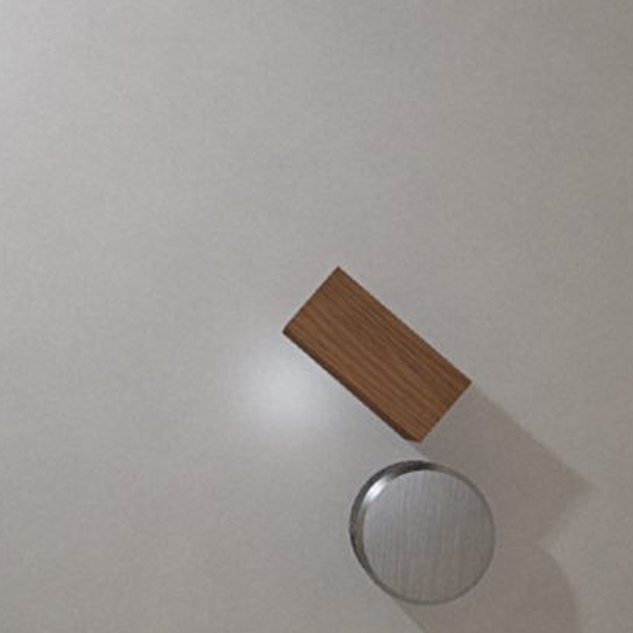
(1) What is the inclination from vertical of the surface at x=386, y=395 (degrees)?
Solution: approximately 90 deg
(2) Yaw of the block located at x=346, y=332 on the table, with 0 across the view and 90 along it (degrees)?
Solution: approximately 41 deg
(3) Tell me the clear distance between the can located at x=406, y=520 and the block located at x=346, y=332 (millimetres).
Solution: approximately 13 millimeters
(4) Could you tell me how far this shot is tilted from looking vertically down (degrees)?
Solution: approximately 8 deg
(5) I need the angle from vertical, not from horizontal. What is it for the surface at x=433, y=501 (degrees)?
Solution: approximately 90 deg
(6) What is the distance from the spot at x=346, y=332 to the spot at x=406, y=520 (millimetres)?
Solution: approximately 119 millimeters
